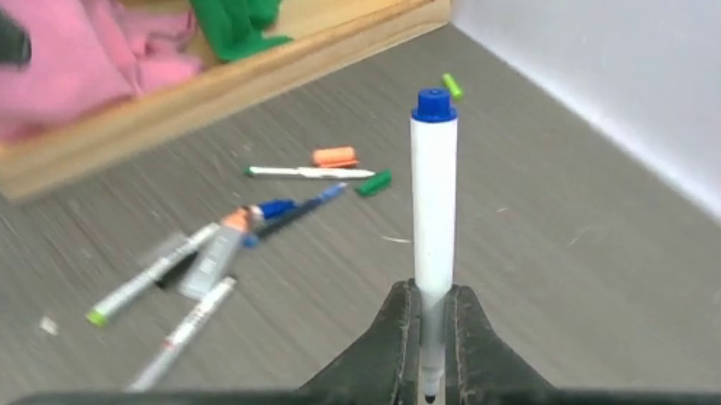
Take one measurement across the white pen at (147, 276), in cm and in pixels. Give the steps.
Actual size ≈ 12.5 cm
Edges: (91, 321), (213, 224)
Size in the image = √((213 − 91)² + (321 − 224)²) = 156 px
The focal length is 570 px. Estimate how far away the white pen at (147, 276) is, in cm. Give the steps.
Distance = focal length × actual size / size in the image = 570 × 12.5 / 156 = 45.7 cm
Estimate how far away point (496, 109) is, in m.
0.715
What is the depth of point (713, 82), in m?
0.625
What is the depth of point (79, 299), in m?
0.452
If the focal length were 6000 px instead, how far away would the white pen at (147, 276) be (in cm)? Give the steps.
Distance = focal length × actual size / size in the image = 6000 × 12.5 / 156 = 480.8 cm
